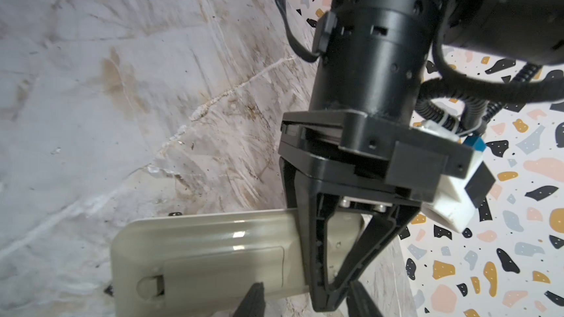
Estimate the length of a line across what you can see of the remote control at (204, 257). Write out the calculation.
Physical size ≈ 4.5 cm
Endpoints: (198, 215), (213, 311)
Size in pixels = sqrt((213 - 198)^2 + (311 - 215)^2) = 97 px
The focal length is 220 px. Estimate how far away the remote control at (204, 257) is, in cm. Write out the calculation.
Distance = focal length * physical size / size in pixels = 220 * 4.5 / 97 = 10.2 cm
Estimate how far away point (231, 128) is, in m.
0.267
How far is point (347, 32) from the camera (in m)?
0.101
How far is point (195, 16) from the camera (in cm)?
28.0
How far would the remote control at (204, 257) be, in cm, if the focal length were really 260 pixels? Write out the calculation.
Distance = focal length * physical size / size in pixels = 260 * 4.5 / 97 = 12.1 cm
